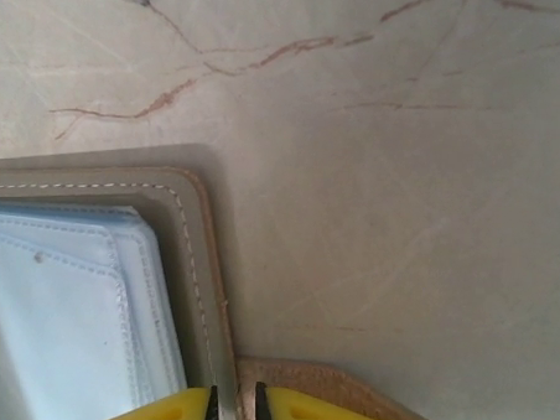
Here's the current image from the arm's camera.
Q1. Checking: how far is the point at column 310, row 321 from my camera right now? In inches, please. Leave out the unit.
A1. 3.5

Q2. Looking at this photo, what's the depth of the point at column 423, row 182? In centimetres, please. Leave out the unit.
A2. 7.5

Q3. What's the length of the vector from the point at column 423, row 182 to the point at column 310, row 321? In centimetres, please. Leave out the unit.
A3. 3.2

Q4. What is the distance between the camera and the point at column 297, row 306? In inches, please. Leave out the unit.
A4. 3.5

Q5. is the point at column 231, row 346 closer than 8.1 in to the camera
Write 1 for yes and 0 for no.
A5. 1

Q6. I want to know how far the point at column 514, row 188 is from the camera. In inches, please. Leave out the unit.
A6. 2.8

